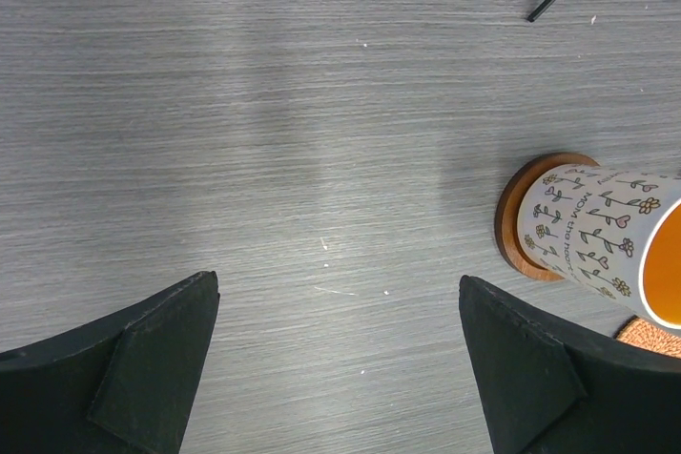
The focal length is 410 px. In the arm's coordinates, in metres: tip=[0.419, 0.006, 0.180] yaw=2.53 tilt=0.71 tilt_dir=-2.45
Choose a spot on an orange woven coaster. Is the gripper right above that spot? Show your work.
Orange woven coaster: pixel (640, 334)
Where the gripper would land: (292, 214)
Gap right in the image ≈ 0.336 m
Gap up in the image ≈ -0.128 m
Image right, in the arm's axes = (cos(yaw), sin(yaw)) = (cos(2.53), sin(2.53)) = (-0.819, 0.574)
Image up, in the arm's axes = (-sin(yaw), cos(yaw)) = (-0.574, -0.819)
Move = gap right · image right + gap up · image up = 0.336 · (-0.819, 0.574) + (-0.128) · (-0.574, -0.819) = (-0.202, 0.298) m
New position = tip + move = (0.419, 0.006) + (-0.202, 0.298) = (0.217, 0.304) m
Length of the move = √((-0.202)² + 0.298²) = 0.360 m
Lined up (within 0.02 m)? 0.360 ≥ 0.02, so no
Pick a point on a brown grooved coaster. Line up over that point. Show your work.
Brown grooved coaster: pixel (542, 164)
Where the gripper would land: (292, 214)
Gap right in the image ≈ 0.197 m
Gap up in the image ≈ 0.037 m
Image right, in the arm's axes = (cos(yaw), sin(yaw)) = (cos(2.53), sin(2.53)) = (-0.819, 0.574)
Image up, in the arm's axes = (-sin(yaw), cos(yaw)) = (-0.574, -0.819)
Move = gap right · image right + gap up · image up = 0.197 · (-0.819, 0.574) + 0.037 · (-0.574, -0.819) = (-0.183, 0.083) m
New position = tip + move = (0.419, 0.006) + (-0.183, 0.083) = (0.236, 0.089) m
Length of the move = √((-0.183)² + 0.083²) = 0.201 m
Already lined up (within 0.02 m)? 0.201 ≥ 0.02, so no
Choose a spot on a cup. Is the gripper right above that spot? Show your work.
Cup: pixel (640, 234)
Where the gripper would land: (292, 214)
Gap right in the image ≈ 0.178 m
Gap up in the image ≈ 0.003 m
Image right, in the arm's axes = (cos(yaw), sin(yaw)) = (cos(2.53), sin(2.53)) = (-0.819, 0.574)
Image up, in the arm's axes = (-sin(yaw), cos(yaw)) = (-0.574, -0.819)
Move = gap right · image right + gap up · image up = 0.178 · (-0.819, 0.574) + 0.003 · (-0.574, -0.819) = (-0.148, 0.100) m
New position = tip + move = (0.419, 0.006) + (-0.148, 0.100) = (0.271, 0.106) m
Length of the move = √((-0.148)² + 0.100²) = 0.179 m
Lined up (within 0.02 m)? 0.179 ≥ 0.02, so no
